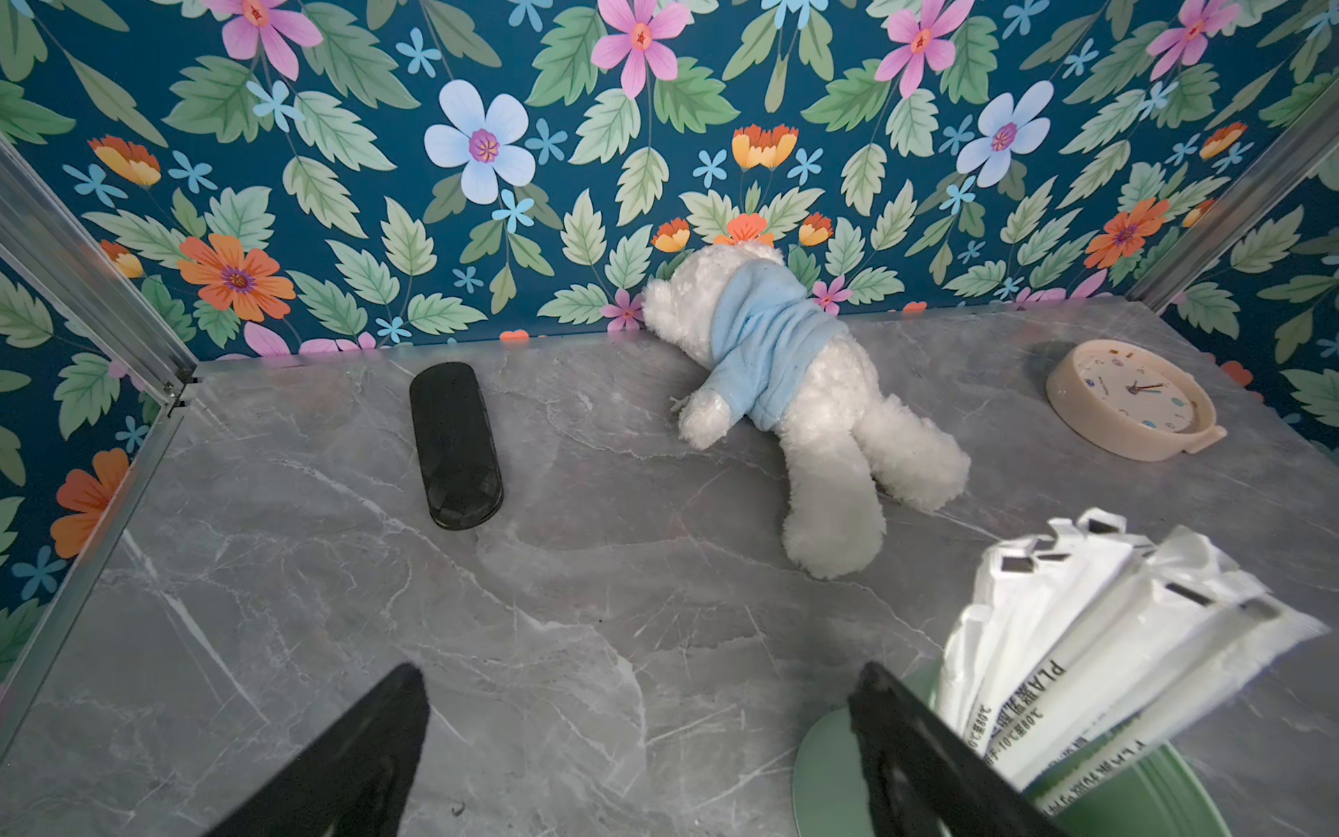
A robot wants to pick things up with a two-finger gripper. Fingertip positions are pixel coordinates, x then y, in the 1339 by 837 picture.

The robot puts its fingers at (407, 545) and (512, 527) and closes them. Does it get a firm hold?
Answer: No

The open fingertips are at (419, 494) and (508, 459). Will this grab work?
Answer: Yes

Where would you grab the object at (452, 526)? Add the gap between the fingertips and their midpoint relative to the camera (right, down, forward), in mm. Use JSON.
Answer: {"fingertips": [[411, 463], [506, 435]], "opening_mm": 82, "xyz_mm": [-167, 24, 418]}

